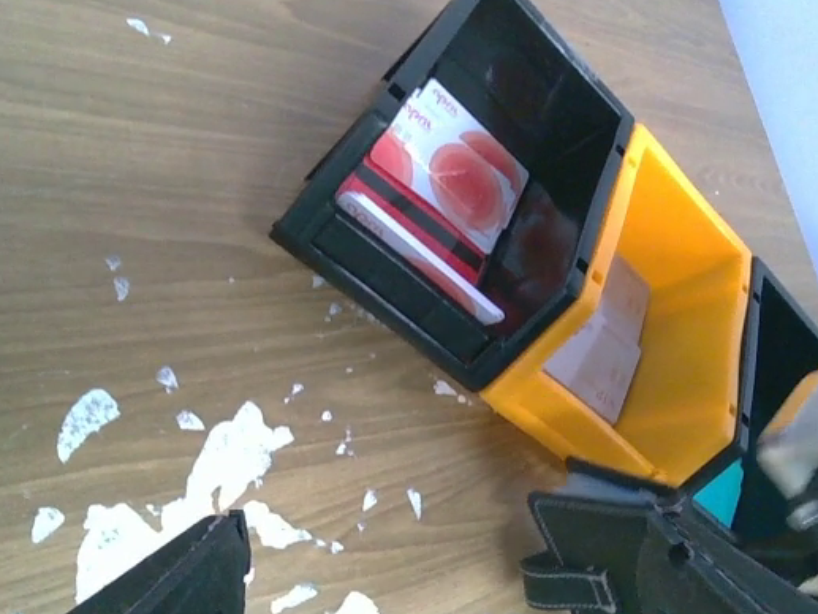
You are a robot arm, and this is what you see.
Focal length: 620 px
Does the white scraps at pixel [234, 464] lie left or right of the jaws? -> Left.
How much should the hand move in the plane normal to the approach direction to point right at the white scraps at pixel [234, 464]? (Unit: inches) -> 3.2in to the left, then 3.3in down.
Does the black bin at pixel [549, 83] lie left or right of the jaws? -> Right.
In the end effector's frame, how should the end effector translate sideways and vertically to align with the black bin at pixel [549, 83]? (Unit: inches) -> 2.4in to the right, then 1.8in up.
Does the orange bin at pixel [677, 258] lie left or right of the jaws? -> Right.
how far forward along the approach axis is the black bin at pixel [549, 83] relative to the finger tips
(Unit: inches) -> About 11.8in.
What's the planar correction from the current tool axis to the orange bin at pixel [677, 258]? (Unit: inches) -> 6.1in to the right, then 2.4in down.
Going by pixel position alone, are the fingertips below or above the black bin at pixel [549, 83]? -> Below.
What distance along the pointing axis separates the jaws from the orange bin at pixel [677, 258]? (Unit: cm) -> About 31.4cm.
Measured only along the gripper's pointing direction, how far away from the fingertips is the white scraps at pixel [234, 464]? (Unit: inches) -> About 5.0in.
